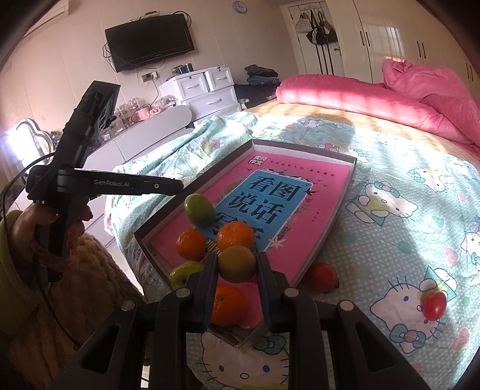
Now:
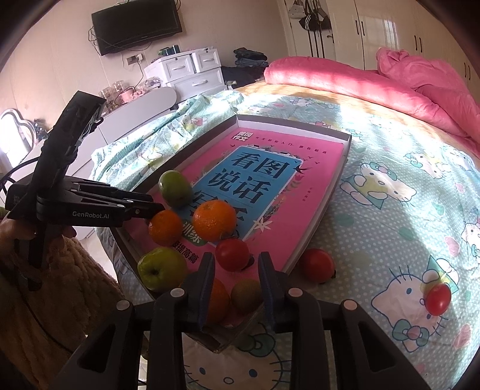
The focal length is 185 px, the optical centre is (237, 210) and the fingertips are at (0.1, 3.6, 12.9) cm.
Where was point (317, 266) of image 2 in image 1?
[321, 277]
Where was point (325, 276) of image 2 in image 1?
[328, 286]
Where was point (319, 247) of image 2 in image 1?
[324, 261]
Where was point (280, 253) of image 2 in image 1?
[291, 268]
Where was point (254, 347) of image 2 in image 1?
[268, 346]
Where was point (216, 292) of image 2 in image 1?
[237, 298]
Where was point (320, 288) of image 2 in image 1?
[324, 296]
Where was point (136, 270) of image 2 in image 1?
[167, 280]
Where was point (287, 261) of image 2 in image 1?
[296, 274]
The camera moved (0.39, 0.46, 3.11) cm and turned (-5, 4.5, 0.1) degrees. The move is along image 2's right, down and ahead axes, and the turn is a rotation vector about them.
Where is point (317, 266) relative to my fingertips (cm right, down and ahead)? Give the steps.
Match in image 1: (321, 277)
Lens distortion: too large to triangulate
Depth by eye ≈ 13.1 cm
Right of the camera ≈ 6.3 cm
Down from the camera ≈ 4.4 cm
From the fingertips = (right, down, depth) - fingertips = (6.3, 4.4, 13.1) - (0.1, 3.6, 12.9) = (6.2, 0.8, 0.2) cm
Would the fingertips close on that exact spot? no
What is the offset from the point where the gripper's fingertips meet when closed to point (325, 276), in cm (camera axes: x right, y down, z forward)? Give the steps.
Match in image 1: (328, 286)
Lens distortion: too large to triangulate
Depth by eye ≈ 13.0 cm
Right of the camera ≈ 7.0 cm
Down from the camera ≈ 5.4 cm
From the fingertips = (right, down, depth) - fingertips = (7.0, 5.4, 13.0) - (0.1, 3.6, 12.9) = (6.9, 1.8, 0.1) cm
Would the fingertips close on that exact spot? no
